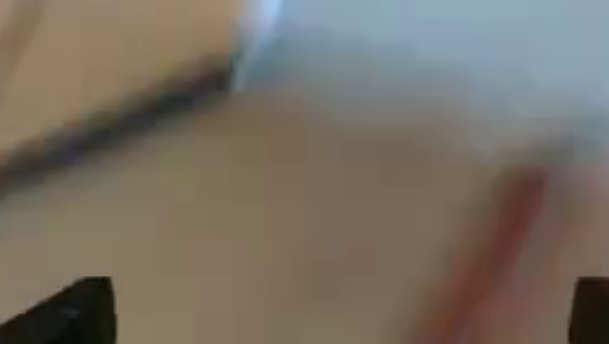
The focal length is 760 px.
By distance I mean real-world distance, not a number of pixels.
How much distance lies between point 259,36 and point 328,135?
24 millimetres

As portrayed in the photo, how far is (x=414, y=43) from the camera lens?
147mm

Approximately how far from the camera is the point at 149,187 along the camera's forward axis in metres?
0.143

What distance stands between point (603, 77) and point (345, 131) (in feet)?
0.180

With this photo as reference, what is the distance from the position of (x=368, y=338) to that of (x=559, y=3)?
77 millimetres

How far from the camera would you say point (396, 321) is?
15.5cm

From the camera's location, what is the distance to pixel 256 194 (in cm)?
14.6

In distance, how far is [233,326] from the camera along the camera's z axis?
149 mm

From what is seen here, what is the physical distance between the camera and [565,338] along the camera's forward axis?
162mm

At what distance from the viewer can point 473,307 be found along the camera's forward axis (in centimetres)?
15.8

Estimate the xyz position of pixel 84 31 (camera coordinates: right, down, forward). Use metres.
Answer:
(-0.040, -0.026, 0.136)

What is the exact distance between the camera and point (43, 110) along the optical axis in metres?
0.137

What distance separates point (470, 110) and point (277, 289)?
0.052 m

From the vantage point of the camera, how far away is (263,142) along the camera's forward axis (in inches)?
5.72

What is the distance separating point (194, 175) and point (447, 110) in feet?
0.169

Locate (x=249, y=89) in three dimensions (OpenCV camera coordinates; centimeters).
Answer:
(-1.1, -1.6, 14.4)

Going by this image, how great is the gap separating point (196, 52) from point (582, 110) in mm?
79

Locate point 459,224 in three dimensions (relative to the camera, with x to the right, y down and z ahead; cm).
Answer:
(3.1, 1.1, 15.5)
